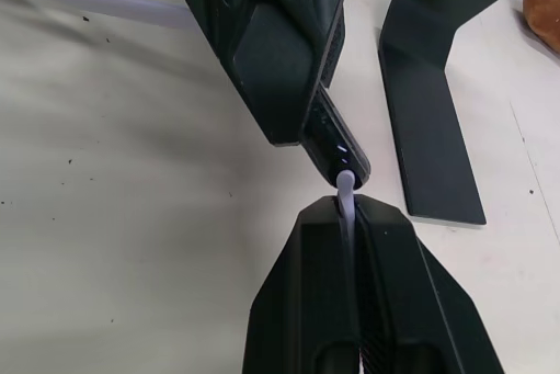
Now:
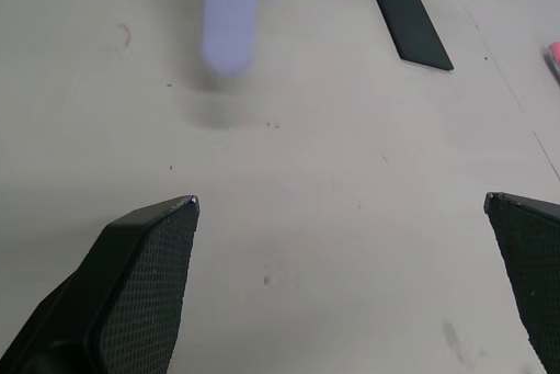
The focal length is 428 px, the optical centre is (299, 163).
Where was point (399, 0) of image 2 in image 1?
[422, 109]
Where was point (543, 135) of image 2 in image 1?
out of view
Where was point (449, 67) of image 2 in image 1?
[481, 220]
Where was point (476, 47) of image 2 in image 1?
[520, 175]
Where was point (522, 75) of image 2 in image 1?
out of view
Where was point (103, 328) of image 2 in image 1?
on the gripper
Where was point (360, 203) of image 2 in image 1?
out of view
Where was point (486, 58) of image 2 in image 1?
[531, 192]
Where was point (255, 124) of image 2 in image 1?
out of view
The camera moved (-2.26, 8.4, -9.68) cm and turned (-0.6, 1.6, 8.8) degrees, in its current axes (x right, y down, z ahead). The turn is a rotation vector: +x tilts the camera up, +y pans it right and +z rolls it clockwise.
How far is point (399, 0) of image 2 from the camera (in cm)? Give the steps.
Same point in image 1: (422, 109)
Lens distortion: small
With the camera's turn undone = (422, 109) rotated by (0.6, -1.6, -8.8) degrees = (399, 88)
Parallax in y = 88 − 0 = 88 px
Pixels from centre = 88 − 163 = -75 px
Depth = (focal length × move down − pixels from centre × move ahead) ÷ parallax = (428 × 8.4 − (-75) × (-9.68)) ÷ 88 = (3595.2 − 726) ÷ 88 = 2869.2 ÷ 88 = 32.6 cm
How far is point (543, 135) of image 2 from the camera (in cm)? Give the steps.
Same point in image 1: out of view, so can't triangulate
Depth by eye ≈ 35.6 cm
